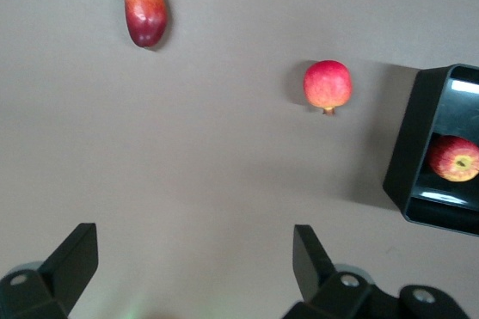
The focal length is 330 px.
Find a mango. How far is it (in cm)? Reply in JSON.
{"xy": [145, 4], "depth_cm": 52.6}
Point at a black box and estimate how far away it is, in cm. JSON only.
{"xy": [433, 97], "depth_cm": 48.7}
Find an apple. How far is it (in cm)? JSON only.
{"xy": [455, 157], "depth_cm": 51.6}
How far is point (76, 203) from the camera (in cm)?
65.0
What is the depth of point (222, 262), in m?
0.65
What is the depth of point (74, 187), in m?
0.65
